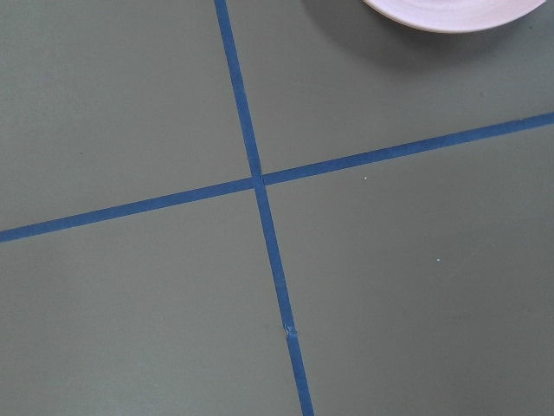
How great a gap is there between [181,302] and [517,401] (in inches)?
12.20

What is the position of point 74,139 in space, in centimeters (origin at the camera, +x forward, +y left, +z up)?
(36.1, 18.2, 6.3)

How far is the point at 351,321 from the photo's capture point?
0.356m

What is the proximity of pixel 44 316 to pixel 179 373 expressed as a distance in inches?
5.24

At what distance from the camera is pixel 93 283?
1.188 feet

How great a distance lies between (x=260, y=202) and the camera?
14.05 inches

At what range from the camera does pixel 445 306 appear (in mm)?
354

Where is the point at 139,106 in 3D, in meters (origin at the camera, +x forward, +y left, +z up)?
(0.359, 0.123, 0.093)

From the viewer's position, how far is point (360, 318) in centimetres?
35.6

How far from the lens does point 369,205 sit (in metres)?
0.354

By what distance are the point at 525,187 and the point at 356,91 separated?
0.557ft

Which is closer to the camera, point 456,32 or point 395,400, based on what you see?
point 456,32

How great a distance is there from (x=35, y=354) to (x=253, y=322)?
0.201 metres

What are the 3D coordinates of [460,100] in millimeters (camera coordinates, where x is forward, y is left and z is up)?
(350, -160, 95)

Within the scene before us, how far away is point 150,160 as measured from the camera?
0.359 metres

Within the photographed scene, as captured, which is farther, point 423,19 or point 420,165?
point 420,165

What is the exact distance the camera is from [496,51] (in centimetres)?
34.8

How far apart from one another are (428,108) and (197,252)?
0.239m

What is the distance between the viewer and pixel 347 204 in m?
0.355

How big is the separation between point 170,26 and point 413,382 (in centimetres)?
38.1

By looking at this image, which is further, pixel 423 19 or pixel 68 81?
pixel 68 81
